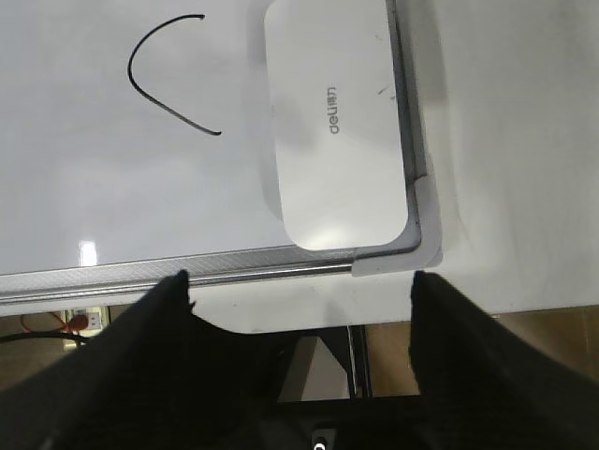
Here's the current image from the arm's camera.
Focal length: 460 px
camera range to the surface at (279, 95) ... 227 mm
distance from camera to the surface at (584, 141) ... 246 mm
distance from camera to the white eraser at (336, 123) ... 222 mm
the surface at (283, 112) depth value ... 226 mm
est. distance the white eraser at (336, 123) to the surface at (476, 423) ... 160 mm
